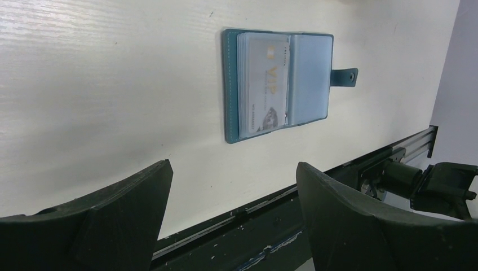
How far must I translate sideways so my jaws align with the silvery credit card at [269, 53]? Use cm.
2.9 centimetres right, more or less.

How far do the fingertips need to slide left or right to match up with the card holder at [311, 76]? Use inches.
About 3.2 inches right, I think.

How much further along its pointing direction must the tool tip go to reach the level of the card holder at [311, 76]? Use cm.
That'd be 15.0 centimetres.

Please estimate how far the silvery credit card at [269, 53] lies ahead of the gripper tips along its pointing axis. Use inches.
I'd say 5.0 inches.

